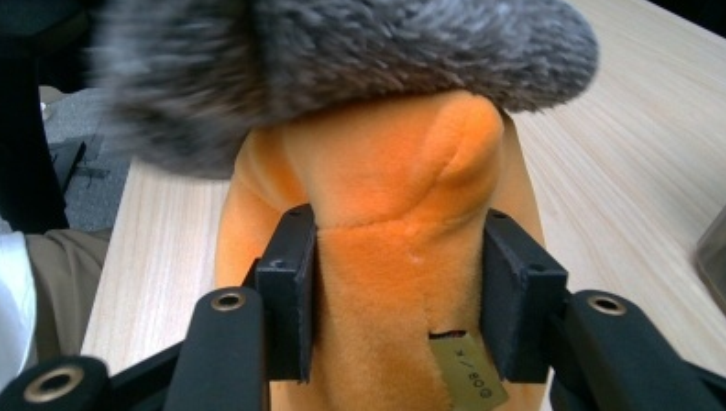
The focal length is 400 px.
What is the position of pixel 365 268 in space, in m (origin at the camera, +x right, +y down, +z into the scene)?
(0.001, 0.013, 0.079)

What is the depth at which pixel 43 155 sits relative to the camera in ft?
1.381

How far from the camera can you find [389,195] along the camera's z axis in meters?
0.079

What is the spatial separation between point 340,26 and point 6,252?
343mm

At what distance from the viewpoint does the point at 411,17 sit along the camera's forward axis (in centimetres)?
6.9

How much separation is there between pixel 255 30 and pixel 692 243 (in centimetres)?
27.0

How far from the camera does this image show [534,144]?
29.7 cm

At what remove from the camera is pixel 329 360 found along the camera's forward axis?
8.2 cm

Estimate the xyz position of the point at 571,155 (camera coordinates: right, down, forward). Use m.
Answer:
(0.150, -0.036, 0.290)

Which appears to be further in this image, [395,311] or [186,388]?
[395,311]

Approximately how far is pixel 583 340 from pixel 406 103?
51mm

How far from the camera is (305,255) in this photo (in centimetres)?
7.4

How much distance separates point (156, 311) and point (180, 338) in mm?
21

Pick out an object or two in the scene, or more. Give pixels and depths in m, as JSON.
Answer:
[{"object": "orange plush toy", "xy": [387, 261], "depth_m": 0.079}]

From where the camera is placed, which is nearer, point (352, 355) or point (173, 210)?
point (352, 355)

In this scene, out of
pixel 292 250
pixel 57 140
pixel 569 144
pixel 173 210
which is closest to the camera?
pixel 292 250

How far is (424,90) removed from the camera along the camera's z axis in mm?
80

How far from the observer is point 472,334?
0.275 ft
